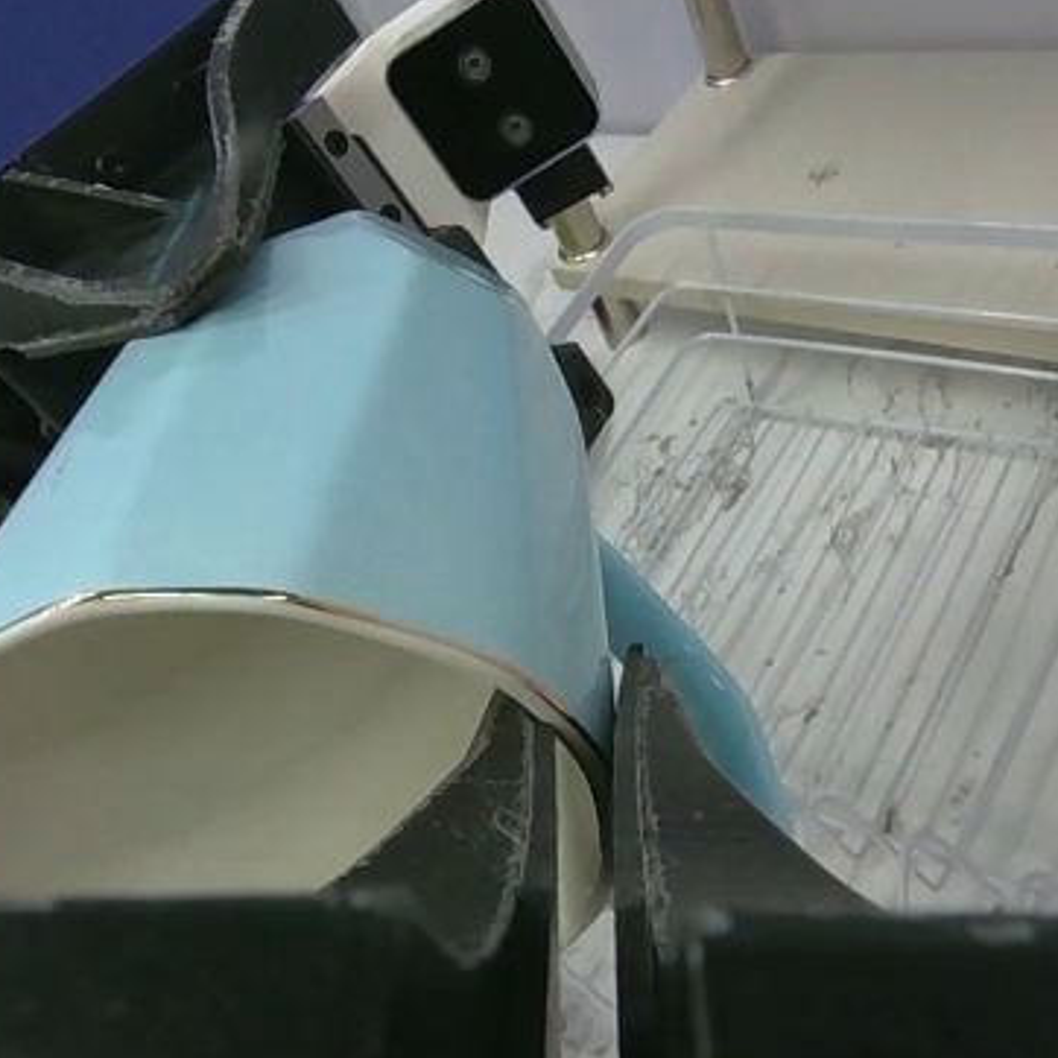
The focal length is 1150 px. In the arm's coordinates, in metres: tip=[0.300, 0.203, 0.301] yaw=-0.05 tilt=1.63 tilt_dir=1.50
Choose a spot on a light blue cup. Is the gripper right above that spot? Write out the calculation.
Light blue cup: pixel (410, 480)
Spot straight below the gripper: (593, 688)
Error right in the picture: about -0.008 m
Error up in the picture: about 0.008 m
Picture right, in the arm's axes = (cos(yaw), sin(yaw)) = (cos(-0.05), sin(-0.05)) = (0.999, -0.050)
Picture up, in the arm's axes = (-sin(yaw), cos(yaw)) = (0.050, 0.999)
Move = error right * picture right + error up * picture up = -0.008 * (0.999, -0.050) + 0.008 * (0.050, 0.999) = (-0.008, 0.008) m
New position = tip + move = (0.300, 0.203) + (-0.008, 0.008) = (0.292, 0.211) m
Distance to move = sqrt((-0.008)^2 + 0.008^2) = 0.011 m
Lined up (within 0.02 m)? 0.011 < 0.02, so yes
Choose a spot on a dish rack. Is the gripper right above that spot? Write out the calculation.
Dish rack: pixel (1001, 495)
Spot straight below the gripper: (593, 688)
Error right in the picture: about 0.083 m
Error up in the picture: about 0.265 m
Picture right, in the arm's axes = (cos(yaw), sin(yaw)) = (cos(-0.05), sin(-0.05)) = (0.999, -0.050)
Picture up, in the arm's axes = (-sin(yaw), cos(yaw)) = (0.050, 0.999)
Move = error right * picture right + error up * picture up = 0.083 * (0.999, -0.050) + 0.265 * (0.050, 0.999) = (0.096, 0.261) m
New position = tip + move = (0.300, 0.203) + (0.096, 0.261) = (0.396, 0.464) m
Distance to move = sqrt(0.096^2 + 0.261^2) = 0.278 m
Lined up (within 0.02 m)? 0.278 >= 0.02, so no
